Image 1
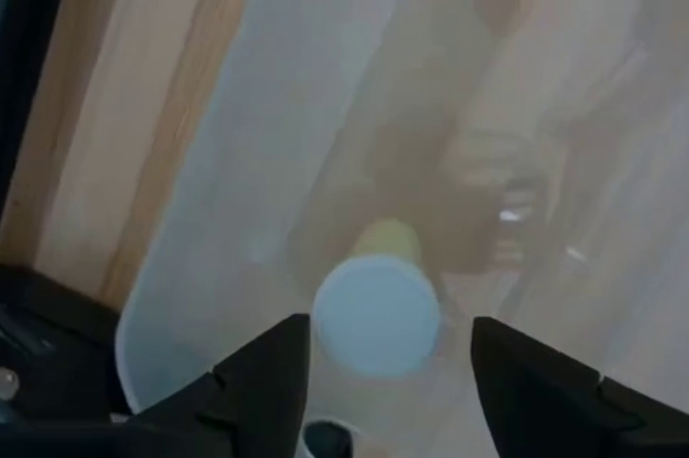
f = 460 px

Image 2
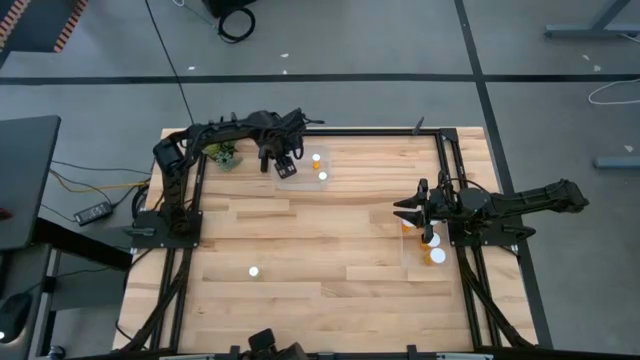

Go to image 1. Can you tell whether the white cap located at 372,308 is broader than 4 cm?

No.

